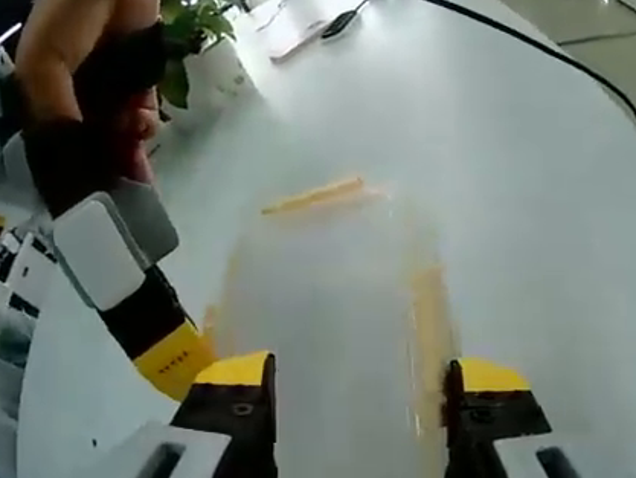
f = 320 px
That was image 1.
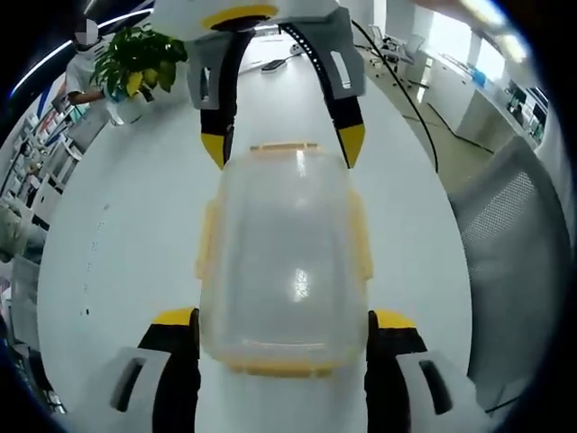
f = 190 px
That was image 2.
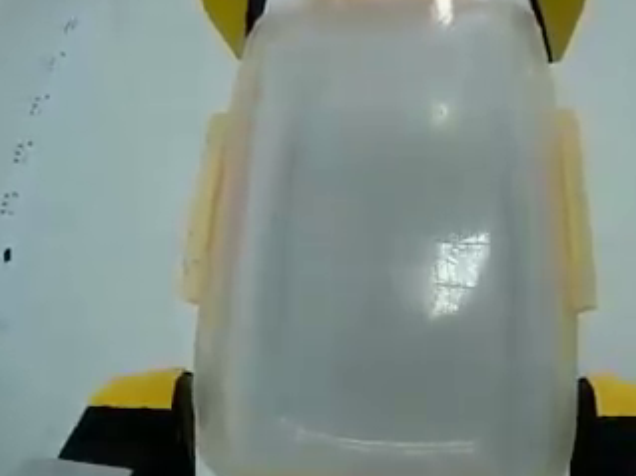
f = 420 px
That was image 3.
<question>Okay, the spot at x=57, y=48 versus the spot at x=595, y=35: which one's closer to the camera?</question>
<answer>The spot at x=595, y=35.</answer>
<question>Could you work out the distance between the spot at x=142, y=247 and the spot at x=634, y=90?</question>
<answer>~0.284 m.</answer>
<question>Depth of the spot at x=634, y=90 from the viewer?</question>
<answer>~0.169 m.</answer>
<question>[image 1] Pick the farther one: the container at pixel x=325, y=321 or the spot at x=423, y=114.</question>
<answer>The spot at x=423, y=114.</answer>
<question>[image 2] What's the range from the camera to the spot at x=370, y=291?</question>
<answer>~0.171 m.</answer>
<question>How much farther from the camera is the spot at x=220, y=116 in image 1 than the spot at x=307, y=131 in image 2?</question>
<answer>0.266 m.</answer>
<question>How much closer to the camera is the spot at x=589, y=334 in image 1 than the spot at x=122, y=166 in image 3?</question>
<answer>0.118 m.</answer>
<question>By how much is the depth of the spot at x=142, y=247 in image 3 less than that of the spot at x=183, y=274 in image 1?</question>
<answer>0.112 m.</answer>
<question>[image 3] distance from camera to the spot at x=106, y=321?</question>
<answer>~0.218 m.</answer>
